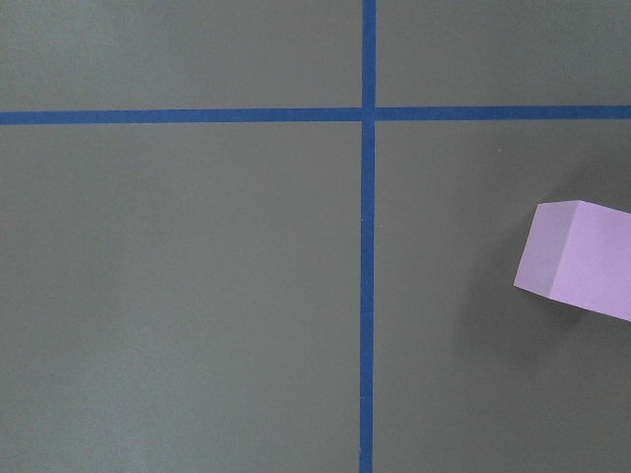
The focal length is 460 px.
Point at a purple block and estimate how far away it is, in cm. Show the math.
Location: (575, 263)
Edges: (571, 303), (599, 205)
Span in pixels = sqrt((599 - 571)**2 + (303 - 205)**2) = 102 px
Actual span ~ 6.2 cm
Depth = focal length * actual span / span in pixels = 460 * 6.2 / 102 = 28.0 cm
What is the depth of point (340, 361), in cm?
35.0
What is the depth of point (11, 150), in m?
0.36
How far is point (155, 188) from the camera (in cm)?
35.3
